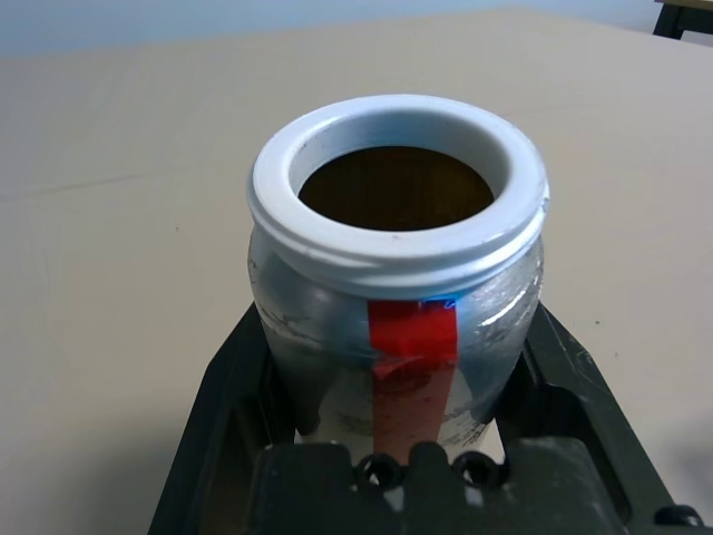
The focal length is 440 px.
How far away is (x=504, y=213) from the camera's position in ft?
0.21

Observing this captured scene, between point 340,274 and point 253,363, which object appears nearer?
point 340,274

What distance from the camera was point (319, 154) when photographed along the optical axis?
0.276 ft

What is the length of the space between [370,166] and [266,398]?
50 mm

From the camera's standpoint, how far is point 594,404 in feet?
0.24

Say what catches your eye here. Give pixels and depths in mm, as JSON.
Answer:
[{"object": "silver-grey bottle", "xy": [394, 279], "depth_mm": 61}]

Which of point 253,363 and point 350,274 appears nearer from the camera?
point 350,274

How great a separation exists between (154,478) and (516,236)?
0.541ft

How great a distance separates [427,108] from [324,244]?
3.8cm

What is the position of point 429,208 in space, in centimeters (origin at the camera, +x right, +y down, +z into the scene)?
(1.6, -1.3, 9.5)

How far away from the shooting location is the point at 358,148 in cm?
8.8

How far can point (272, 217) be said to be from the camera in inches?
2.58

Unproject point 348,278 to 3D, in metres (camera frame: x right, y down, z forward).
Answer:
(-0.001, 0.001, 0.062)

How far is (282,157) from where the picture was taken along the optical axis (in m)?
0.07

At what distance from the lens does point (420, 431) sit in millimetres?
81

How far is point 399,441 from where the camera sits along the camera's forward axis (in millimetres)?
83

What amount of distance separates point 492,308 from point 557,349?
0.03m
